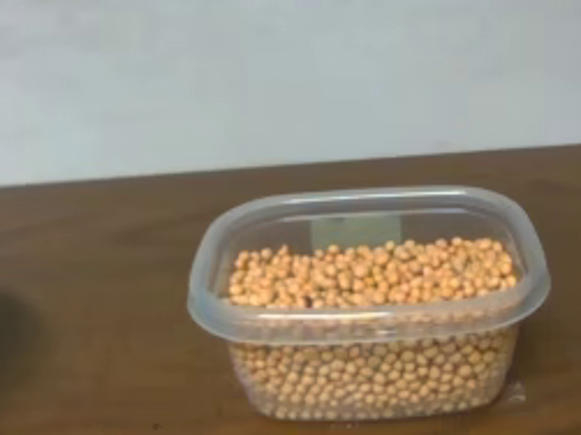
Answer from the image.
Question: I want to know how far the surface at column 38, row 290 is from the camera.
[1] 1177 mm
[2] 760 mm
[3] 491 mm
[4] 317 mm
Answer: 3

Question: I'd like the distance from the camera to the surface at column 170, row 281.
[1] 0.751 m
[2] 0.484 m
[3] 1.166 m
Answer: 2

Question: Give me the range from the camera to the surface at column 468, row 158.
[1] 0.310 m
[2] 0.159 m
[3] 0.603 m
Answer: 3

